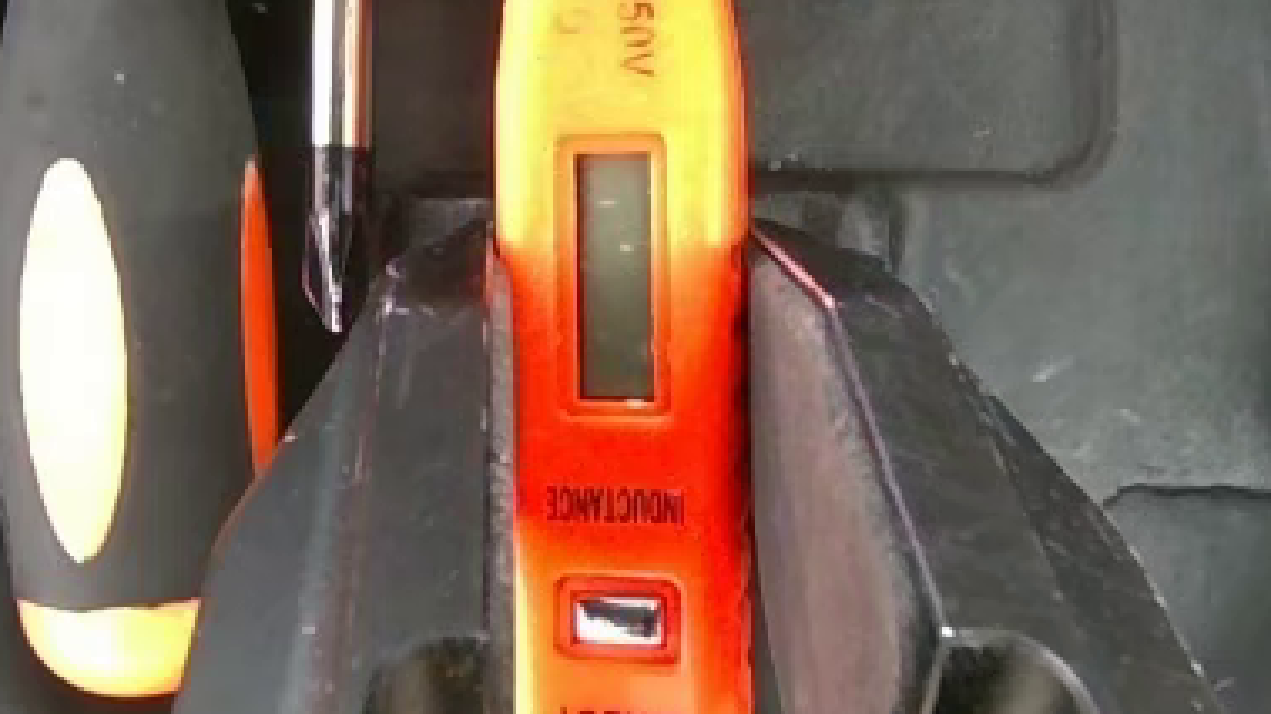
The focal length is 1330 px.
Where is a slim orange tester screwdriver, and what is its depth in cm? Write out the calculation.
Pixel: (622, 78)
Edge pixels: (497, 157), (745, 155)
Apparent span = sqrt((745 - 497)^2 + (157 - 155)^2) = 248 px
True span ≈ 1.8 cm
Distance = focal length * true span / apparent span = 1330 * 1.8 / 248 = 9.7 cm
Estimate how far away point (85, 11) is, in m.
0.105
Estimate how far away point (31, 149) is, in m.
0.105
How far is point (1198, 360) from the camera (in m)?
0.105
